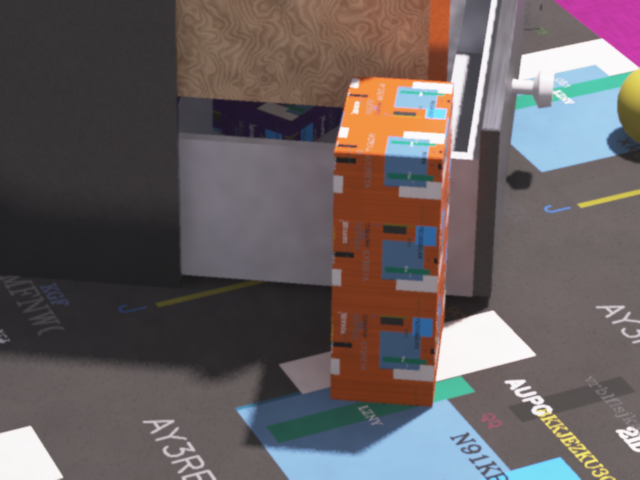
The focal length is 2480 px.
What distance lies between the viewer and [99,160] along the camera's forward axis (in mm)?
1581

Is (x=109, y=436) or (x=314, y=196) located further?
(x=314, y=196)

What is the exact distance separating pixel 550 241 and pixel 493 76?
0.453ft

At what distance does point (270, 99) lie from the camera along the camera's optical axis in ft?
5.098

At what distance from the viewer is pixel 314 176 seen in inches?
62.13

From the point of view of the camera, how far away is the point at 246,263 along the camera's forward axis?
1.618 m

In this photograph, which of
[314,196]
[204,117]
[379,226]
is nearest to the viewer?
[379,226]

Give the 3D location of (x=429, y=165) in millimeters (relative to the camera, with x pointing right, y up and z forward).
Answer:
(63, 43, 1423)

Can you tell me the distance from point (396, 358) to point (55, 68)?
283mm

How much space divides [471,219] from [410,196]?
15.2 cm

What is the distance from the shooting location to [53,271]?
5.344 feet

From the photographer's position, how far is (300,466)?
145.6cm

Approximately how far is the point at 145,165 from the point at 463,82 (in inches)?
14.40

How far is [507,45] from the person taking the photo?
164.3cm

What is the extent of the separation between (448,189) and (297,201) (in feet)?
0.378

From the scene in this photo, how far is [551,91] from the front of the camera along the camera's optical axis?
171.1 cm

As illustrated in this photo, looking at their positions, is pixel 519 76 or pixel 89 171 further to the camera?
pixel 519 76

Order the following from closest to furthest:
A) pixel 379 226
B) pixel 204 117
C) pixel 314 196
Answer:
pixel 379 226 → pixel 314 196 → pixel 204 117

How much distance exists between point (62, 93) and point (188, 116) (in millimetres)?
261

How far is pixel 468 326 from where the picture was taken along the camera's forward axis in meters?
1.588

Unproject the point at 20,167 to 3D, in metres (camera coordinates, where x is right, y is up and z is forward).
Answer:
(-0.192, 0.047, 1.591)

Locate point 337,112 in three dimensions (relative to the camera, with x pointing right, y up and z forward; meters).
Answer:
(0.013, 0.092, 1.793)

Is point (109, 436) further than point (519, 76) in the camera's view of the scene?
No
